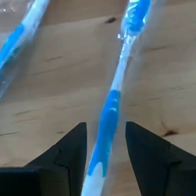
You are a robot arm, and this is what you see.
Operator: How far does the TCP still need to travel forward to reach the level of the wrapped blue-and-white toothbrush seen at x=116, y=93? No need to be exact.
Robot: 1 in
